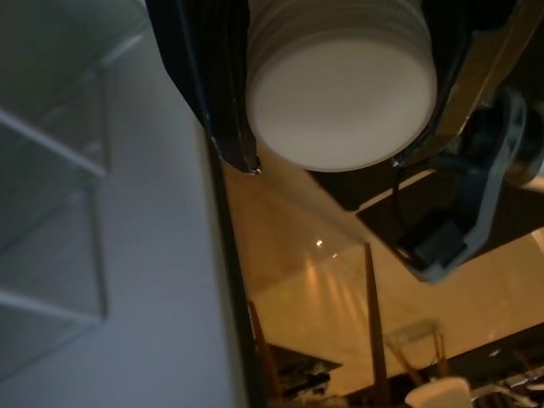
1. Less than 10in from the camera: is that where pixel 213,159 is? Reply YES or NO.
NO
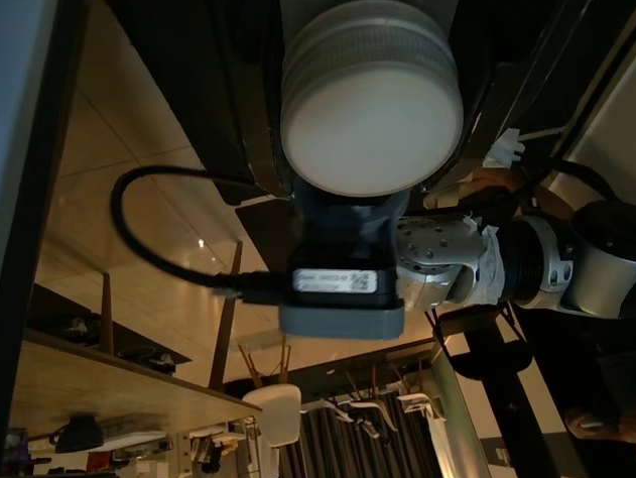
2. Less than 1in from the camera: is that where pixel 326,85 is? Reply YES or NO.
NO
